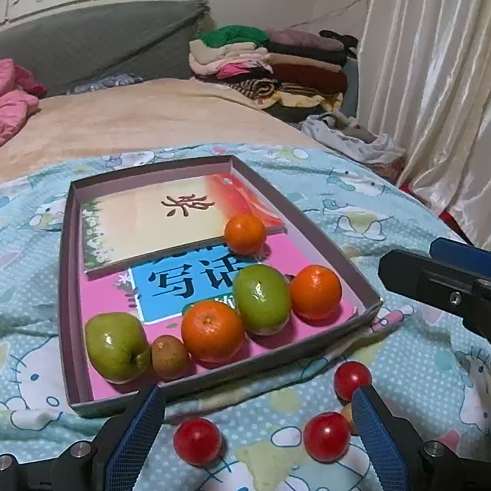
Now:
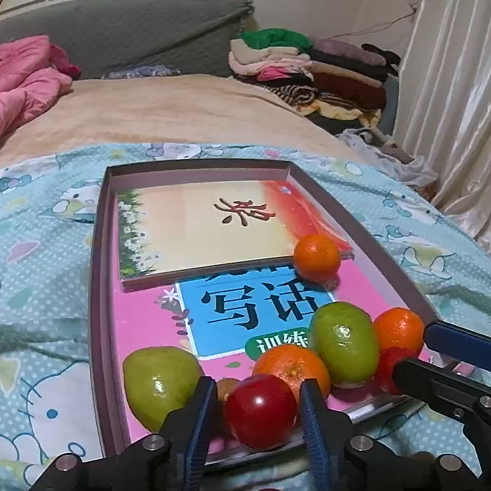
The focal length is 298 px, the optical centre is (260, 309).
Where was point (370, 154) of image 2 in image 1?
[332, 137]
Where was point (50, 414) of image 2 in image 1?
[33, 377]
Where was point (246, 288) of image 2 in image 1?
[185, 266]
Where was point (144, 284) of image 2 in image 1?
[103, 272]
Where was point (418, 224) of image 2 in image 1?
[360, 196]
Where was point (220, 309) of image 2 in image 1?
[163, 284]
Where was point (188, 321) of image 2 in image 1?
[137, 296]
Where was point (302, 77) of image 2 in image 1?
[261, 70]
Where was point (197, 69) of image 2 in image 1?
[159, 74]
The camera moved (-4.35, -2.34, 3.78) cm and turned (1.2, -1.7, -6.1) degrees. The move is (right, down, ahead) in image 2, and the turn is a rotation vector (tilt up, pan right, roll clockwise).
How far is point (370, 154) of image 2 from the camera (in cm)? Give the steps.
Match in image 1: (332, 137)
Lens distortion: too large to triangulate
Estimated depth ~ 120.1 cm
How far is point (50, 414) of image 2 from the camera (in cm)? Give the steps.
Match in image 1: (33, 377)
Lens distortion: too large to triangulate
Estimated depth ~ 12.7 cm
